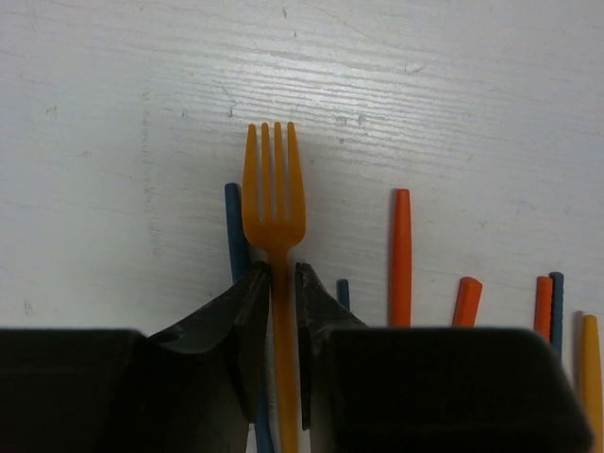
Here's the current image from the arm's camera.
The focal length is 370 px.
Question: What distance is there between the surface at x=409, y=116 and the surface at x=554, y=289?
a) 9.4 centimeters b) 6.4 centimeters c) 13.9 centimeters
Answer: a

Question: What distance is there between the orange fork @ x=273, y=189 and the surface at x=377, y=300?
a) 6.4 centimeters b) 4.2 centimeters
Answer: a

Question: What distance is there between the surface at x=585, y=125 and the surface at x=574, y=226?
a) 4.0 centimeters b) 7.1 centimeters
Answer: a

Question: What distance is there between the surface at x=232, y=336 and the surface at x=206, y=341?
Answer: 0.6 centimeters

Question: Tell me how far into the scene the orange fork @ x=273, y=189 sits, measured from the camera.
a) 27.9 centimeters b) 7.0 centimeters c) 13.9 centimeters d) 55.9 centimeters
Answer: c

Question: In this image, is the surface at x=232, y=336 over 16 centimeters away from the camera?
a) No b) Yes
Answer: a

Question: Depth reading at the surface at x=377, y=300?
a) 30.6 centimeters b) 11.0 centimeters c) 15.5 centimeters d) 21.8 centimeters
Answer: c

